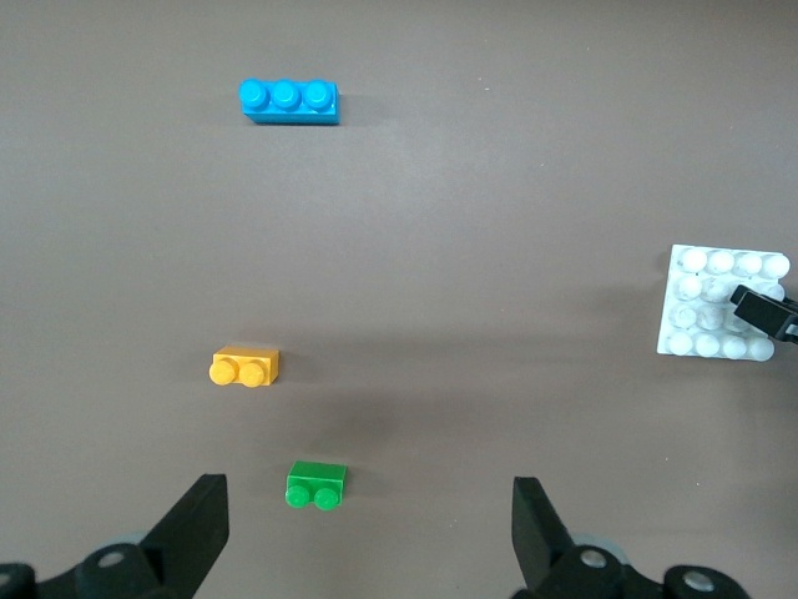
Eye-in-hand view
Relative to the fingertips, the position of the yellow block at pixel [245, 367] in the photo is higher.
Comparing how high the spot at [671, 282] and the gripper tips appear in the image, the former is higher.
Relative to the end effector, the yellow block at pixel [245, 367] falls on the left.
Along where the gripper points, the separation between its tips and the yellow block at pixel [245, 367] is 34 centimetres.
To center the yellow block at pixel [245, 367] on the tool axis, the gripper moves 16 centimetres to the left and 3 centimetres down.
